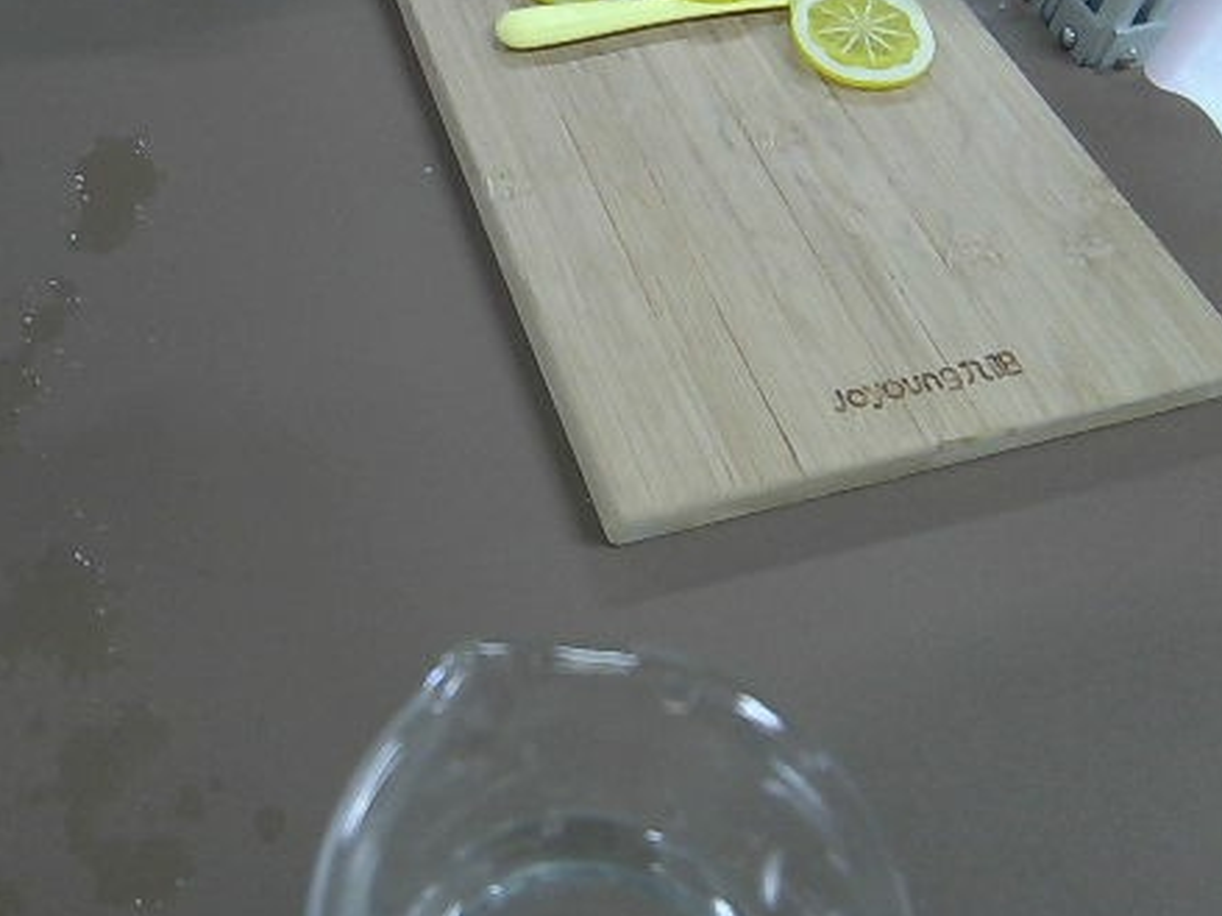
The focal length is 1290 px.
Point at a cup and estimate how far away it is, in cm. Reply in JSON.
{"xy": [566, 806], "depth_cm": 35.4}
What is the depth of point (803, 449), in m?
0.414
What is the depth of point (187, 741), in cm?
36.4
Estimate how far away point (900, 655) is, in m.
0.390
